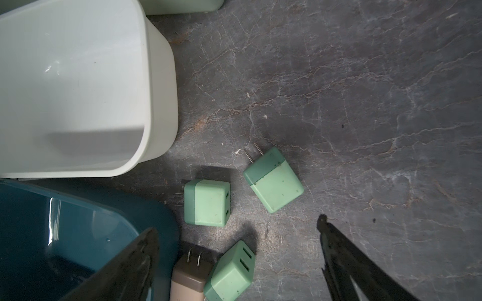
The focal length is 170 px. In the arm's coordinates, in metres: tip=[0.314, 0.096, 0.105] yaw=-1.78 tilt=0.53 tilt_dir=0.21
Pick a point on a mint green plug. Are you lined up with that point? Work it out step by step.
Mint green plug: pixel (206, 193)
Where the gripper would land: (258, 197)
Gap right in the picture ~ -0.050 m
Gap up in the picture ~ 0.007 m
Picture right, in the arm's axes = (cos(yaw), sin(yaw)) = (cos(-1.78), sin(-1.78)) = (-0.208, -0.978)
Picture up, in the arm's axes = (-sin(yaw), cos(yaw)) = (0.978, -0.208)
Move = gap right * picture right + gap up * picture up = -0.050 * (-0.208, -0.978) + 0.007 * (0.978, -0.208) = (0.017, 0.047) m
Goal = tip + move = (0.314, 0.096) + (0.017, 0.047) = (0.331, 0.143) m
Length of the move = sqrt(0.017**2 + 0.047**2) = 0.050 m
Lined up (within 0.02 m)? 0.050 >= 0.02, so no
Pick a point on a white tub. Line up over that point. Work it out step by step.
White tub: pixel (89, 92)
Where the gripper would land: (258, 197)
Gap right in the picture ~ -0.237 m
Gap up in the picture ~ 0.123 m
Picture right, in the arm's axes = (cos(yaw), sin(yaw)) = (cos(-1.78), sin(-1.78)) = (-0.208, -0.978)
Picture up, in the arm's axes = (-sin(yaw), cos(yaw)) = (0.978, -0.208)
Move = gap right * picture right + gap up * picture up = -0.237 * (-0.208, -0.978) + 0.123 * (0.978, -0.208) = (0.170, 0.206) m
Goal = tip + move = (0.314, 0.096) + (0.170, 0.206) = (0.484, 0.302) m
Length of the move = sqrt(0.170**2 + 0.206**2) = 0.267 m
Lined up already (within 0.02 m)? 0.267 >= 0.02, so no
